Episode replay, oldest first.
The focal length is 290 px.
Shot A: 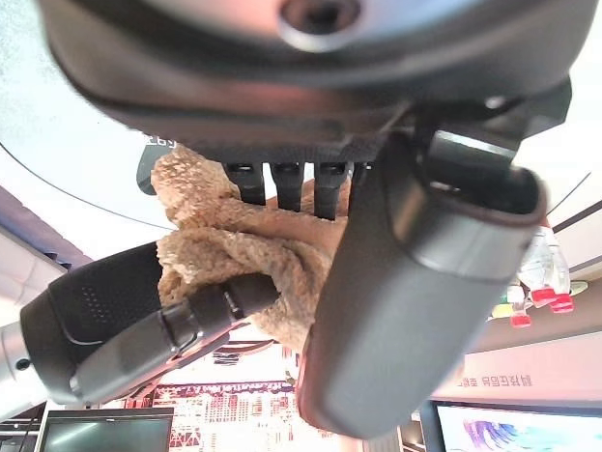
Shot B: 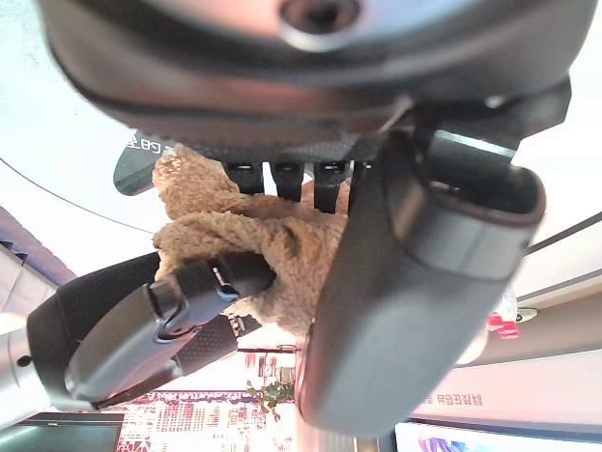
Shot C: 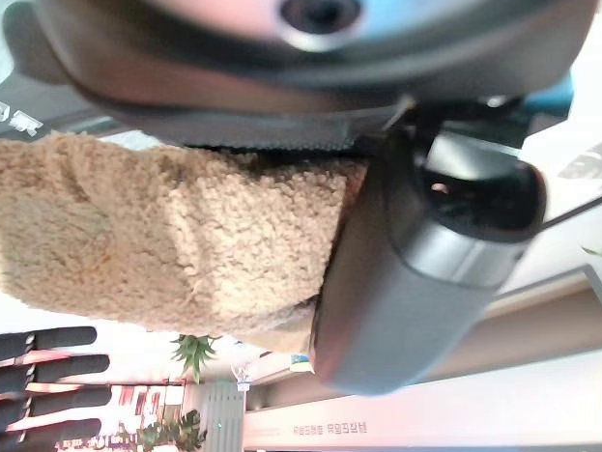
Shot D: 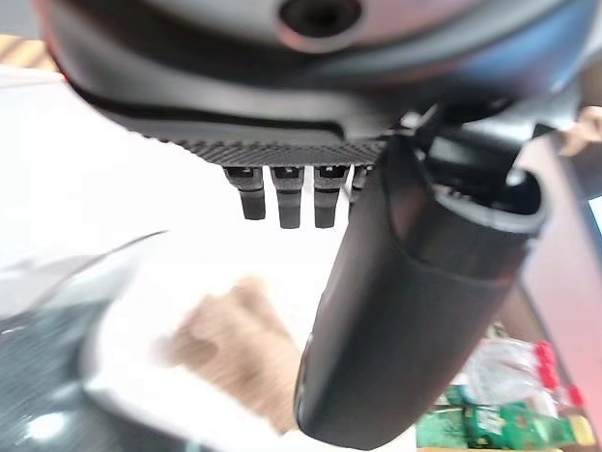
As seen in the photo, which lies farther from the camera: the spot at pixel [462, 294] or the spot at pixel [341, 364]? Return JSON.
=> {"result": "spot at pixel [341, 364]"}
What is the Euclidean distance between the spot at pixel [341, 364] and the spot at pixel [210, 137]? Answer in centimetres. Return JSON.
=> {"result_cm": 6.8}
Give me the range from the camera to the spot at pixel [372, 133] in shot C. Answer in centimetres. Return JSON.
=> {"result_cm": 6.2}
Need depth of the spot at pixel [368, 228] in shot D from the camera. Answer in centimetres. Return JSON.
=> {"result_cm": 6.6}
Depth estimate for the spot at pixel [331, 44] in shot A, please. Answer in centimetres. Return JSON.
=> {"result_cm": 5.3}
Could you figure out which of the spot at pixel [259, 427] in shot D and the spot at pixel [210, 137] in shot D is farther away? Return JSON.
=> {"result": "spot at pixel [259, 427] in shot D"}
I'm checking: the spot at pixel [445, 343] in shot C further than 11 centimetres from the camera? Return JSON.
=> {"result": false}
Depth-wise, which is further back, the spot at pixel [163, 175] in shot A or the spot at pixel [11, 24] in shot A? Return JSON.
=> {"result": "spot at pixel [11, 24] in shot A"}
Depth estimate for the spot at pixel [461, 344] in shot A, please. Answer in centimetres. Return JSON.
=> {"result_cm": 7.5}
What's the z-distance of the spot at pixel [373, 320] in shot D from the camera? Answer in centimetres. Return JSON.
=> {"result_cm": 6.9}
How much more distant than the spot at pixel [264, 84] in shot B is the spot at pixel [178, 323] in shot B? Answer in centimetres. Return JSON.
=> {"result_cm": 8.6}
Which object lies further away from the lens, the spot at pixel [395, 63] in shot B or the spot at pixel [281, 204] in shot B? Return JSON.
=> {"result": "spot at pixel [281, 204] in shot B"}
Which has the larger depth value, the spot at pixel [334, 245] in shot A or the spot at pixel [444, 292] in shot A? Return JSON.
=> {"result": "spot at pixel [334, 245] in shot A"}
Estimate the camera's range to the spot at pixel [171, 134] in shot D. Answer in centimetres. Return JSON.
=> {"result_cm": 6.9}
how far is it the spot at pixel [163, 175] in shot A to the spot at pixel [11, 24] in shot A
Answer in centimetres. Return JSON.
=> {"result_cm": 29.4}
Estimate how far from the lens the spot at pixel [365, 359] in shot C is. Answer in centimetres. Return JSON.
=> {"result_cm": 8.4}
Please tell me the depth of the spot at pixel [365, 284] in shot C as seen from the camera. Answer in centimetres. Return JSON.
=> {"result_cm": 7.0}
